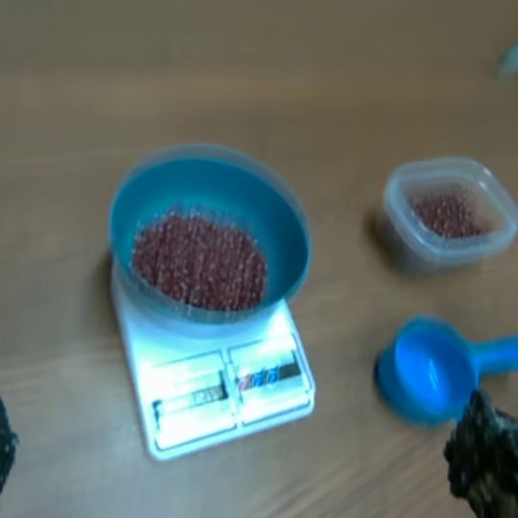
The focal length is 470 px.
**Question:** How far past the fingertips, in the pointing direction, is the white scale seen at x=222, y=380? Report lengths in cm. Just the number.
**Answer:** 24.4

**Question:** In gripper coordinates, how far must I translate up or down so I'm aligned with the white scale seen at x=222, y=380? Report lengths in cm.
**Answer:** 19.7 down

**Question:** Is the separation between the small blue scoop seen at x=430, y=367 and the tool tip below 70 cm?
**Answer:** Yes

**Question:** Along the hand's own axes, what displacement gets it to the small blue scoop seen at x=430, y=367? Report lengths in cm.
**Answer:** 19.3 to the right, 23.5 down, 30.8 forward

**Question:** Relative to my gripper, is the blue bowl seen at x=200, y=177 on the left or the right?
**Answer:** left

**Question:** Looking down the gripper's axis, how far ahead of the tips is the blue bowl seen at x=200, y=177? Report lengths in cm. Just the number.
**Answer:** 35.8

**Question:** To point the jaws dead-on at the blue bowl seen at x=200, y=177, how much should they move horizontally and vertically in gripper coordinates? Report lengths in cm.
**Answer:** 3.9 to the left, 5.1 down

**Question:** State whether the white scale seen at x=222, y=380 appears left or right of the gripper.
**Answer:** left

